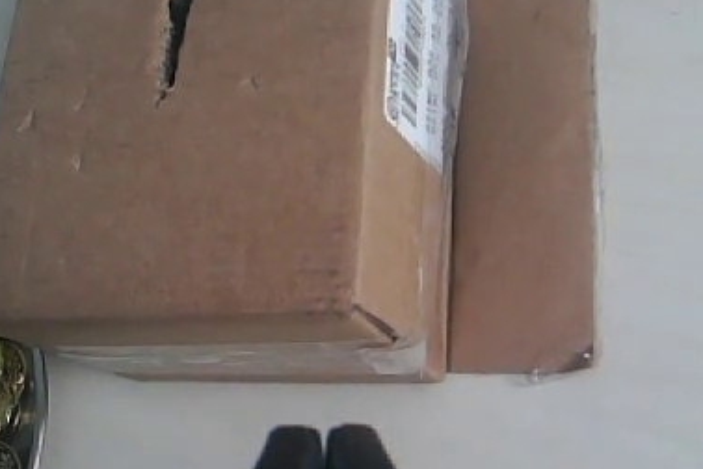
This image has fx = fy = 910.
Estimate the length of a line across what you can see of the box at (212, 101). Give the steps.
Physical size ≈ 15.3 cm
Opposite edges: (0, 98), (455, 106)
Size in the image = sqrt((455 - 0)^2 + (106 - 98)^2) = 455 px
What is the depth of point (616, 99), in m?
0.34
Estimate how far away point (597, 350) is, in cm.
31.3
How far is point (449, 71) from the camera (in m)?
0.32
